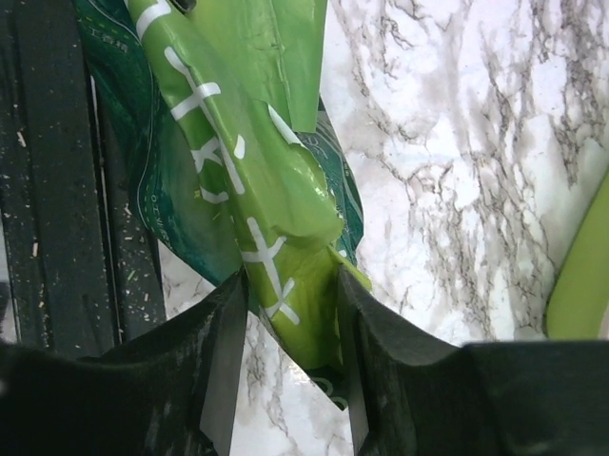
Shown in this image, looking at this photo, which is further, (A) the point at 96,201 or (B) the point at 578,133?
(B) the point at 578,133

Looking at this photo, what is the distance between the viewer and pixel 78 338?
265 mm

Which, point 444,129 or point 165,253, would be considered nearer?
point 165,253

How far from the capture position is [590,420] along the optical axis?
3.0cm

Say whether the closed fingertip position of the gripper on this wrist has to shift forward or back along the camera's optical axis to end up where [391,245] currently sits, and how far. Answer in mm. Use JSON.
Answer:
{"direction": "forward", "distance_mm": 168}

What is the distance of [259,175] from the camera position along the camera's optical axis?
0.11 metres

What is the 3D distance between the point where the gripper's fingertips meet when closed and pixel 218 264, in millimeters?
30

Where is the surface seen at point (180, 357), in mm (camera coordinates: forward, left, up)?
(69, 24, -24)

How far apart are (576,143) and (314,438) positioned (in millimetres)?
365

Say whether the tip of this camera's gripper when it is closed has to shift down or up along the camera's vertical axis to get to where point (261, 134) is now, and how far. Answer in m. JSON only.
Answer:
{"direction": "up", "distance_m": 0.049}

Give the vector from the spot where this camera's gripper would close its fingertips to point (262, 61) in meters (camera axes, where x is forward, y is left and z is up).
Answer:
(0.000, 0.012, 0.087)

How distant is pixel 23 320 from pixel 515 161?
0.42 meters

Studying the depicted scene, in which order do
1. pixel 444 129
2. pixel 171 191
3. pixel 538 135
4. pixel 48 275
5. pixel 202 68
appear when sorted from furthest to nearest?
pixel 538 135
pixel 444 129
pixel 48 275
pixel 171 191
pixel 202 68

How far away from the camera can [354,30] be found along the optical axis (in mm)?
304

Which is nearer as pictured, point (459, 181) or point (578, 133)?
point (459, 181)

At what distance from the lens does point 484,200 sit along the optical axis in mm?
337

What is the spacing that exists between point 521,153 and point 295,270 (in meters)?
0.31

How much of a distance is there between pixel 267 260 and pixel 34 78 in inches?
9.91

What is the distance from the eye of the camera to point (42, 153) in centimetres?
25.6

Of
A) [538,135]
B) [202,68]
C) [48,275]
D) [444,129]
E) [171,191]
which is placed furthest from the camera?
[538,135]

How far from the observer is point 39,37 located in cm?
25.4

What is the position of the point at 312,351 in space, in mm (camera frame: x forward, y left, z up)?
(130, -2, -42)

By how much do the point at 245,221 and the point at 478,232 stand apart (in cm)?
28.5

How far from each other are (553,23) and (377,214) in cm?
25.4

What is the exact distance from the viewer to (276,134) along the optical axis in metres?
0.12

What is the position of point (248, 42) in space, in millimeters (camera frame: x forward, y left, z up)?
(146, 23, 74)

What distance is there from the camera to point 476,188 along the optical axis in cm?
33.4
